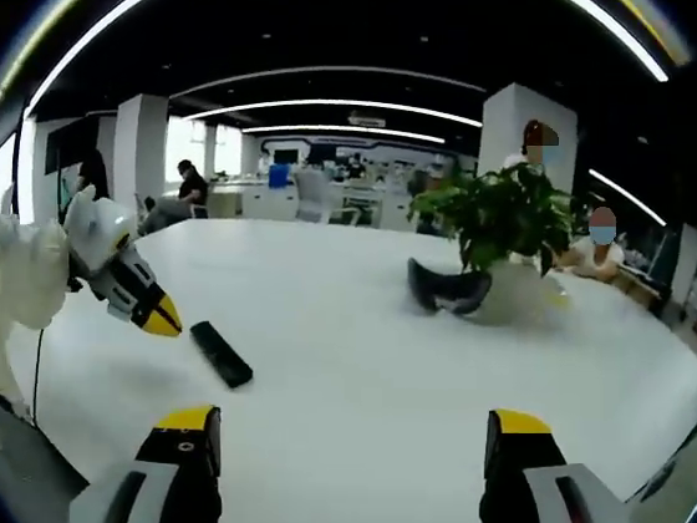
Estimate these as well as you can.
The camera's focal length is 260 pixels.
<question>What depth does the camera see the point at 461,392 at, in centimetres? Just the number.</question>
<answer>27.9</answer>
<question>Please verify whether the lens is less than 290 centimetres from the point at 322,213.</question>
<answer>Yes</answer>
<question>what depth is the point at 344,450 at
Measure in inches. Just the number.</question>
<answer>8.0</answer>
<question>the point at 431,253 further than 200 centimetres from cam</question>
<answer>No</answer>
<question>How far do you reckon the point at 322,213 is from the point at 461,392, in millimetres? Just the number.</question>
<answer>2036</answer>
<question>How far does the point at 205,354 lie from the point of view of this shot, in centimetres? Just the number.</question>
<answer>30.8</answer>
